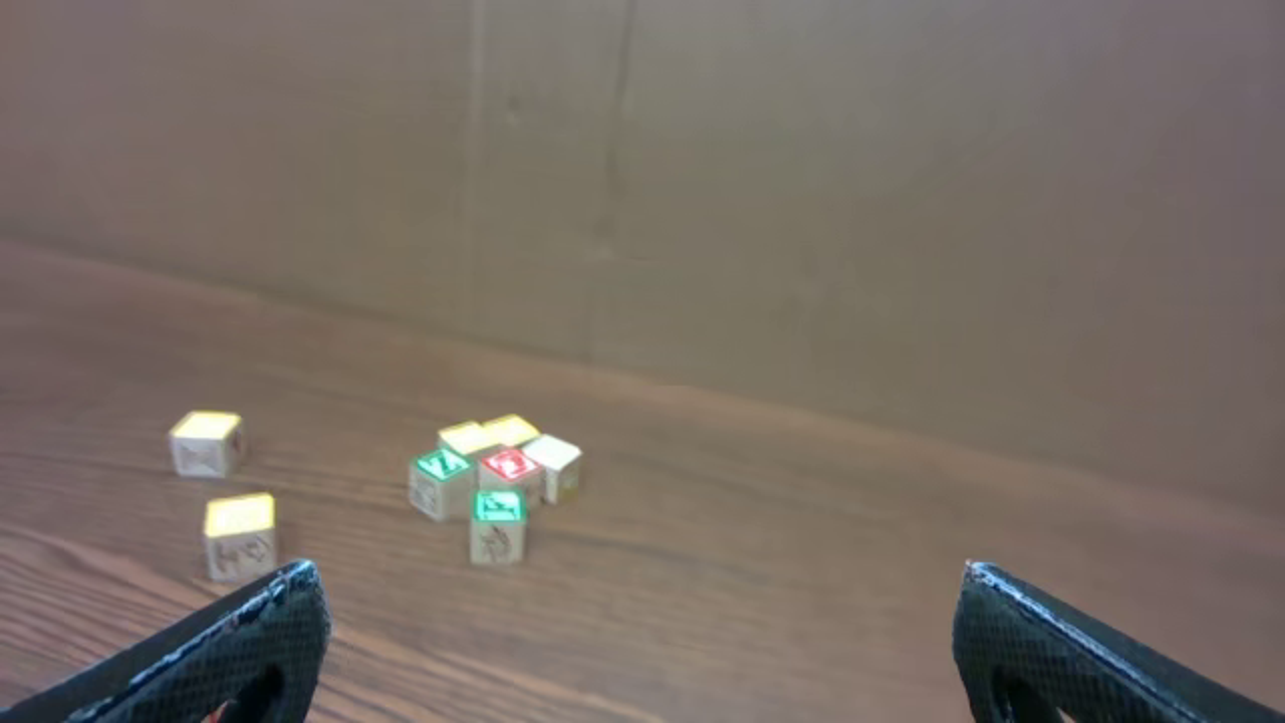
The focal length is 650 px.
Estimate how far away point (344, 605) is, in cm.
34.0
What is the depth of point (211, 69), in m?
0.665
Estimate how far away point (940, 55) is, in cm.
53.1
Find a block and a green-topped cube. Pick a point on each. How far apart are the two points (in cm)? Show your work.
Block: at (237, 519), depth ~ 34.4 cm
Green-topped cube: at (444, 472), depth ~ 41.0 cm
Gap in the image plane ~ 9.2 cm
Depth gap = 41.0 - 34.4 = 6.6 cm
Total distance = sqrt(gap in the image plane**2 + depth gap**2) = sqrt(9.2**2 + 6.6**2) = 11.3 cm
